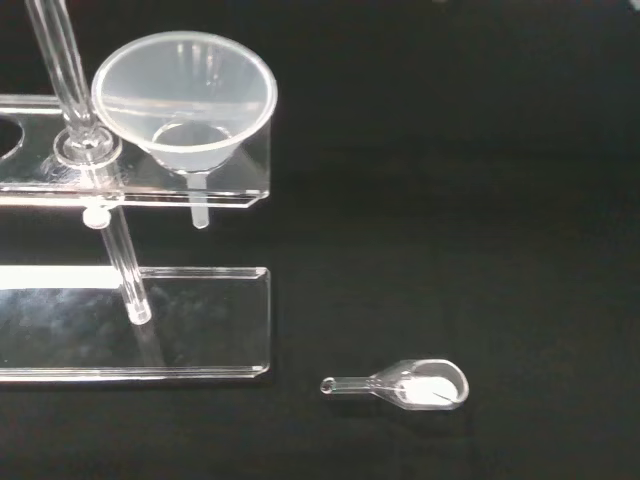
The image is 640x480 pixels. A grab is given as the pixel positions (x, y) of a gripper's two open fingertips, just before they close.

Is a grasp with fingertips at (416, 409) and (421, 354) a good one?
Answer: Yes

